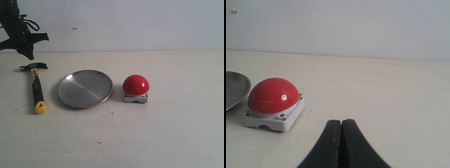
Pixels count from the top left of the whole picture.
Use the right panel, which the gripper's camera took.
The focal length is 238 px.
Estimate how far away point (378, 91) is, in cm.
52.8
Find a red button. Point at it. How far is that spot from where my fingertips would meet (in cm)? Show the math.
Where the fingertips would meet: pixel (341, 137), depth ≈ 12.0 cm
Red button: pixel (273, 95), depth ≈ 40.6 cm
Ahead = object depth − fingertip depth = 40.6 − 12.0 = 28.6 cm
Right of the fingertips ≈ -11.2 cm
Down from the fingertips ≈ 0.9 cm
Distance = √(ahead² + right² + down²) = √(28.6² + (-11.2)² + 0.9²) = 30.7 cm
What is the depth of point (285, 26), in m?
0.698
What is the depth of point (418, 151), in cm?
37.0
